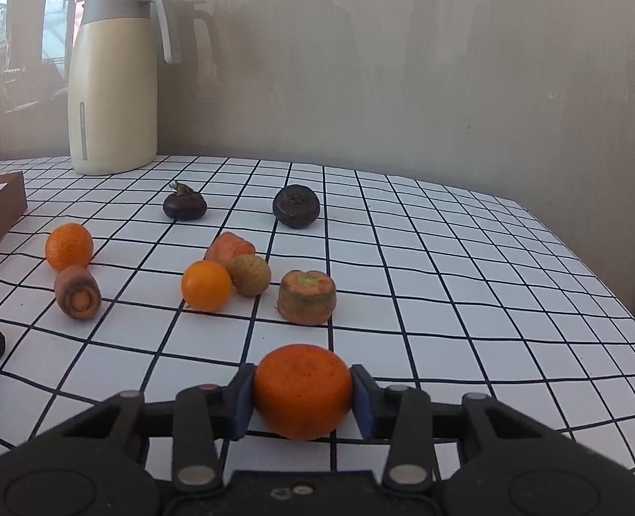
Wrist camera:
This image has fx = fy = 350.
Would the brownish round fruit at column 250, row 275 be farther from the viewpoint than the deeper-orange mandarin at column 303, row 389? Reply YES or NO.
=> YES.
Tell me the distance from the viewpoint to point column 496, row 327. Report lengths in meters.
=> 0.237 m from the camera.
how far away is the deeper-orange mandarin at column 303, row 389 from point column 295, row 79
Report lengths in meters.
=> About 0.493 m.
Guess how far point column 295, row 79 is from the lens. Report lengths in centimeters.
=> 49.4 cm or so.
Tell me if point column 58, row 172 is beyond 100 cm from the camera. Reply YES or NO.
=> NO.
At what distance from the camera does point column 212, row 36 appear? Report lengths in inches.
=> Approximately 18.0 in.
